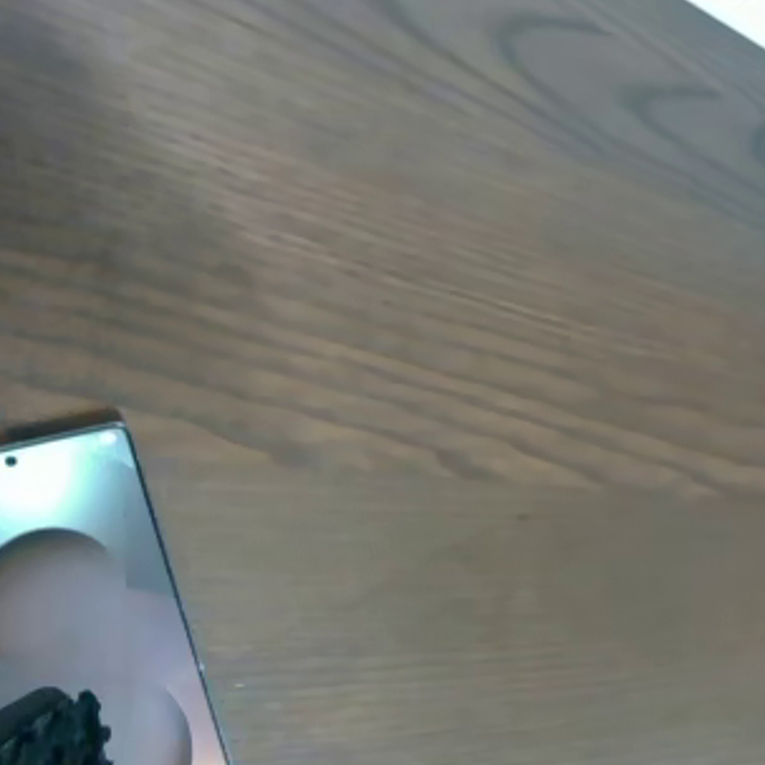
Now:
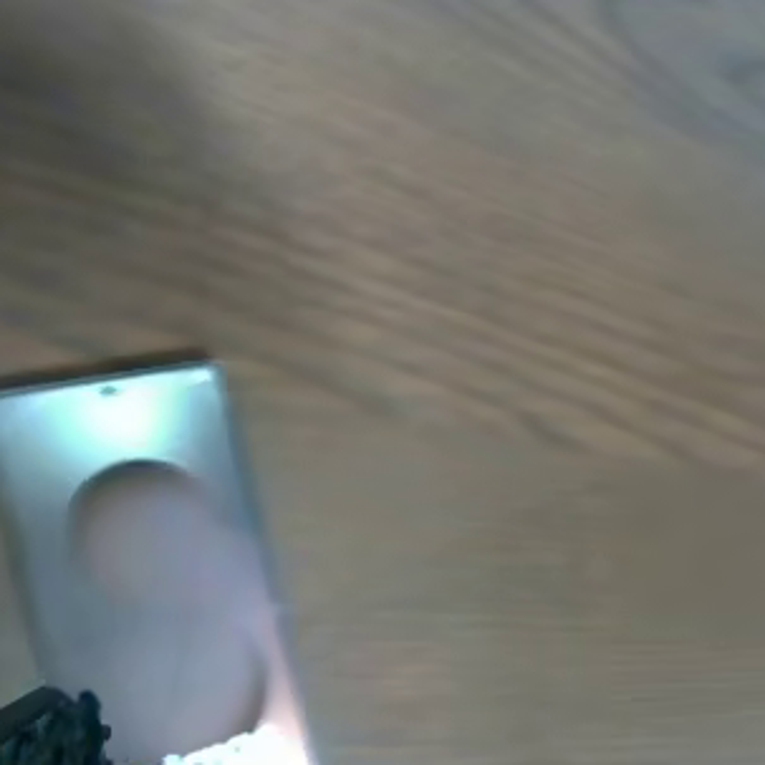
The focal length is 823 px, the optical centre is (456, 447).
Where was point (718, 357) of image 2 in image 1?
[630, 380]
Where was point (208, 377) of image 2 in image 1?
[114, 439]
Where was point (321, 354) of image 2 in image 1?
[231, 406]
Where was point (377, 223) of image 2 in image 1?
[282, 271]
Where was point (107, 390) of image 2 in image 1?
[9, 459]
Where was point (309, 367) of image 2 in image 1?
[219, 420]
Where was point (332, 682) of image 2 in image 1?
[258, 736]
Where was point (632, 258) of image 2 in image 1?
[541, 289]
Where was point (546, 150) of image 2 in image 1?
[450, 188]
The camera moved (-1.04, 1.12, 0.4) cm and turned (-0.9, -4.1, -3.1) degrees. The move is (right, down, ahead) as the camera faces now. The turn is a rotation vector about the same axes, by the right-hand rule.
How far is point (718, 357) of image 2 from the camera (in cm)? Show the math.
In image 1: (630, 380)
Lens distortion: small
Corrected for the turn = (630, 380) rotated by (0.9, 4.1, 3.1) degrees = (697, 377)
Shift in x = 697 − 718 = -21 px
Pixels from centre = 697 − 456 = 241 px
Depth = (focal length × move right − pixels from centre × move ahead) / shift = (823 × (-1.04) − 241 × 0.4) / (-21) = (-855.92 − 96.4) / (-21) = -952.32 / (-21) = 45.3 cm
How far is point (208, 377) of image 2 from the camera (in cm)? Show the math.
In image 1: (114, 439)
Lens distortion: small
Corrected for the turn = (114, 439) rotated by (0.9, 4.1, 3.1) degrees = (182, 410)
Shift in y = 410 − 377 = 33 px
Pixels from centre = 410 − 447 = -37 px
Depth = (focal length × move down − pixels from centre × move ahead) / shift = (823 × 1.12 − (-37) × 0.4) / 33 = (921.76 − (-14.8)) / 33 = 936.56 / 33 = 28.4 cm
